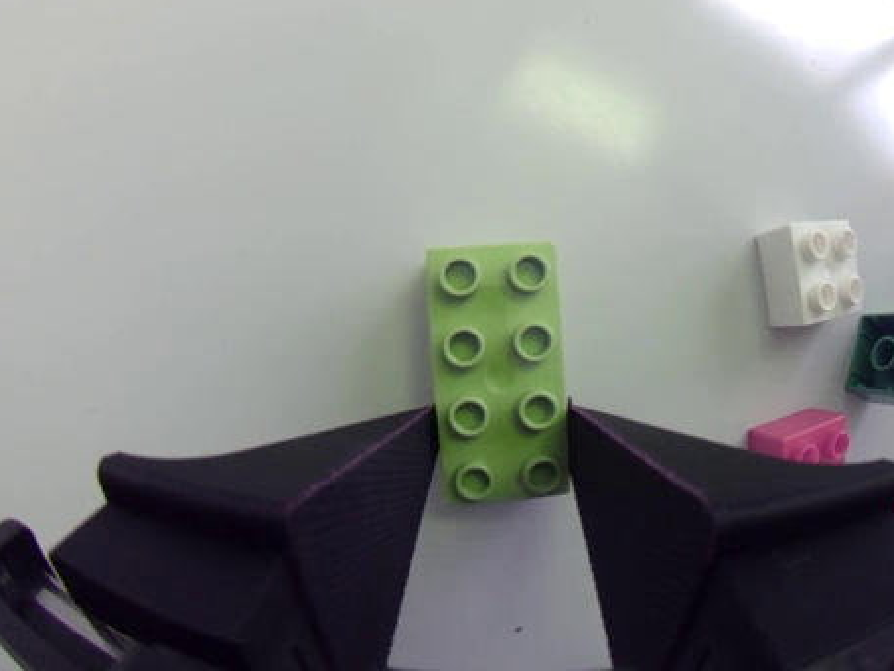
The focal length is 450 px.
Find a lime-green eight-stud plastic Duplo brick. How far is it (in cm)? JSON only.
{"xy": [502, 352], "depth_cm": 10.4}
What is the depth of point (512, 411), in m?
0.103
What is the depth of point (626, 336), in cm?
12.6
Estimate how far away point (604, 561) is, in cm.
7.7
